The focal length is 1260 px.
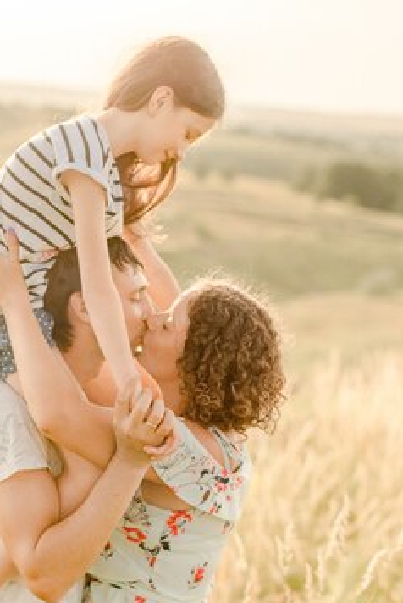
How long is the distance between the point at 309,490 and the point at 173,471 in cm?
392

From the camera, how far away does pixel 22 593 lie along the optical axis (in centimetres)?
254

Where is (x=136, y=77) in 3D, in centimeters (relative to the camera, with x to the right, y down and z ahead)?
(-16, -54, 308)

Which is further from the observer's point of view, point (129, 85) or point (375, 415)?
point (375, 415)

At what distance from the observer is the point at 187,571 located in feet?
8.56

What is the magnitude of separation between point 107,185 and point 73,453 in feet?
2.21

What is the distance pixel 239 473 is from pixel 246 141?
5585 centimetres

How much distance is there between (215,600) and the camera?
15.3 feet

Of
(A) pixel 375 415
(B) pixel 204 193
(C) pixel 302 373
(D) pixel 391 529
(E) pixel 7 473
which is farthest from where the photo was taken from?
(B) pixel 204 193

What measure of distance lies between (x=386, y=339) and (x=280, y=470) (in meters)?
9.76

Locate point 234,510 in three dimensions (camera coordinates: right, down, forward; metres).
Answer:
(0.07, 0.44, 2.64)

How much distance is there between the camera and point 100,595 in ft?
8.54

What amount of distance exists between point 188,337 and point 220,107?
2.44ft

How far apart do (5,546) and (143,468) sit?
313 millimetres

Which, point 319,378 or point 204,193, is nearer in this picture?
point 319,378

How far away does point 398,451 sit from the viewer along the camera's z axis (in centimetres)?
664

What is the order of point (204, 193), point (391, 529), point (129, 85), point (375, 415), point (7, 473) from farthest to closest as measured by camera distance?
1. point (204, 193)
2. point (375, 415)
3. point (391, 529)
4. point (129, 85)
5. point (7, 473)

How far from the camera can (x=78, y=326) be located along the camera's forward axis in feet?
9.06

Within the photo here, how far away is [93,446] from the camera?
96.4 inches

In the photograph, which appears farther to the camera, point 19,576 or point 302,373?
point 302,373

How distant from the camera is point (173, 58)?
10.1 ft

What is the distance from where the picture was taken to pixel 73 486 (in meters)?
2.46

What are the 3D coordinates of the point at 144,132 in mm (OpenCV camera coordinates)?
(-137, -404, 3059)
